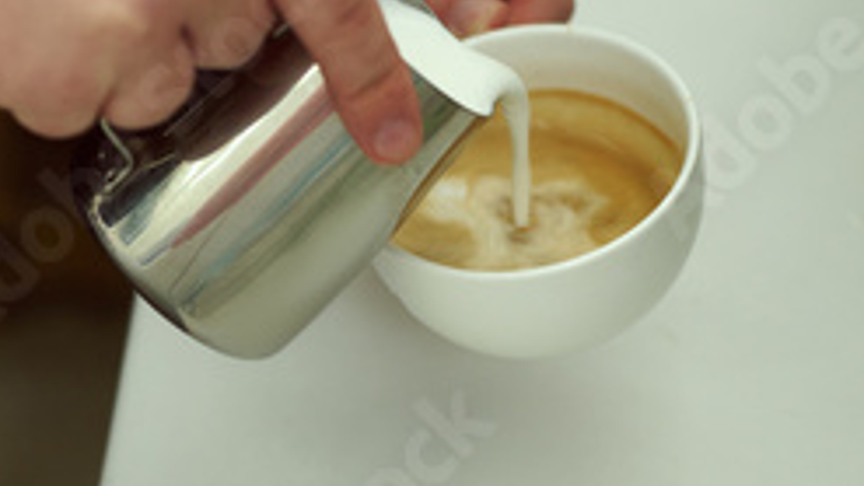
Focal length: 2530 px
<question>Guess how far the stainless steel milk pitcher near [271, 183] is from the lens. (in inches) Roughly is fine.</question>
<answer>28 inches.</answer>
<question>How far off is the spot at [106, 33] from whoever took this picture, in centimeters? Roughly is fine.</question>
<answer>69 centimeters.</answer>
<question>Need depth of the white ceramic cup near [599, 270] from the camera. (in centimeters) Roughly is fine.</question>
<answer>72 centimeters.</answer>
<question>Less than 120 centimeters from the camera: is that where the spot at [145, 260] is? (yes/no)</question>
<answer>Yes.</answer>
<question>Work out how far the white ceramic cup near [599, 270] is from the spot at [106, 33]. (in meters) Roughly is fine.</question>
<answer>0.16 meters.</answer>
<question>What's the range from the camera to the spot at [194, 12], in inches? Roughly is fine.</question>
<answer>27 inches.</answer>
